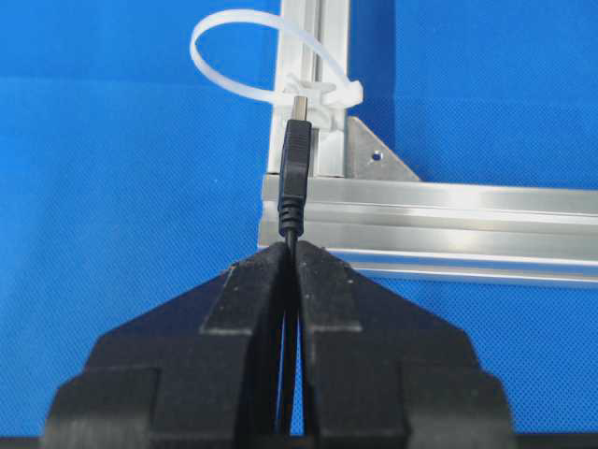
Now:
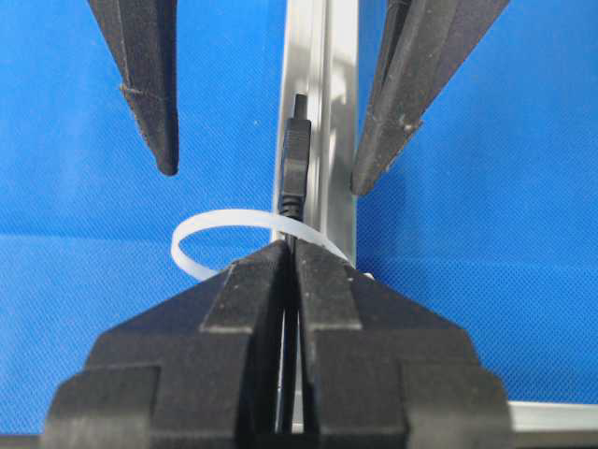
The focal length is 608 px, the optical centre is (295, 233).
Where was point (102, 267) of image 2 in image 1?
[130, 108]
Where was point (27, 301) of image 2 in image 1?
[68, 135]
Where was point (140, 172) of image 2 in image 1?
[162, 33]
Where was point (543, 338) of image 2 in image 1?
[510, 162]
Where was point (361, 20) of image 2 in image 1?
out of view
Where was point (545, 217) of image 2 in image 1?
[517, 67]
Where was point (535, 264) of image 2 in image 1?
[507, 104]
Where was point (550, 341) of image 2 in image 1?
[517, 165]
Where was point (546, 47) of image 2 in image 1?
out of view
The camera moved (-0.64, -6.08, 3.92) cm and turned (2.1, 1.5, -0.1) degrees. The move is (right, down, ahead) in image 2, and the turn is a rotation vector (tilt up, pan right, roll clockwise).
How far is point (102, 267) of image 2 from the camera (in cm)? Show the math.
Same point in image 1: (130, 108)
Lens distortion: small
Without the rotation = (130, 108) rotated by (-2.1, -1.5, 0.1) degrees = (114, 130)
Shift in y = 130 - 267 = -137 px
Pixels from centre = 130 - 233 = -103 px
Depth = (focal length · move down - pixels from centre · move ahead) / shift = (608 · (-6.08) - (-103) · 3.92) / (-137) = (-3696.64 - (-403.76)) / (-137) = -3292.88 / (-137) = 24.0 cm
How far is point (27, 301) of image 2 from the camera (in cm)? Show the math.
Same point in image 1: (68, 135)
Lens distortion: small
Without the rotation = (68, 135) rotated by (-2.1, -1.5, 0.1) degrees = (51, 156)
Shift in y = 156 - 301 = -145 px
Pixels from centre = 156 - 233 = -77 px
Depth = (focal length · move down - pixels from centre · move ahead) / shift = (608 · (-6.08) - (-77) · 3.92) / (-145) = (-3696.64 - (-301.84)) / (-145) = -3394.8 / (-145) = 23.4 cm
